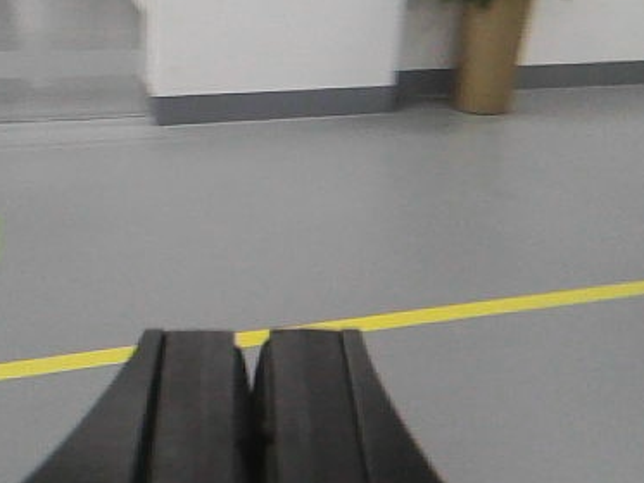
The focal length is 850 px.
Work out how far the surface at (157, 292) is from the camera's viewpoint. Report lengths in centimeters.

I'd estimate 205.0cm.

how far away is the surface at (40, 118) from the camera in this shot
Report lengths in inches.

That's 123.2in.

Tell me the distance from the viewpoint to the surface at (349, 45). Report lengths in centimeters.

It's 327.7cm away.

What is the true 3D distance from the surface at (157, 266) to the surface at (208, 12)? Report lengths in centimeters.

130.4cm or so.

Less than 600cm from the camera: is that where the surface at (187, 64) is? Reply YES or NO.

YES.

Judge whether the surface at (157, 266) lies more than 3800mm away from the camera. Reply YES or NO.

NO.

